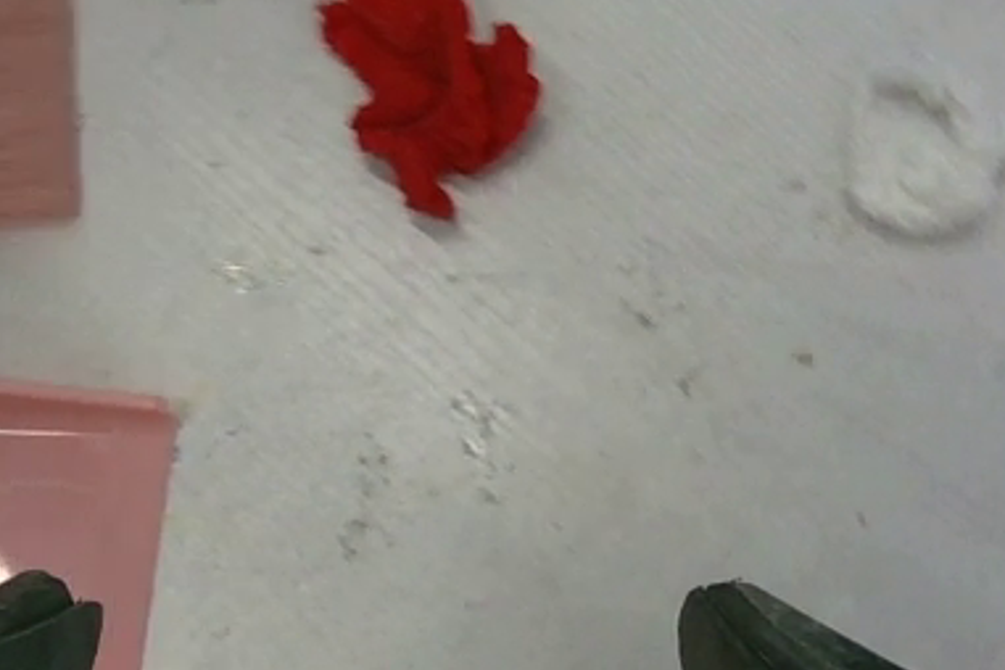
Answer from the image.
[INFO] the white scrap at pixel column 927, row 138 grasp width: 38mm.
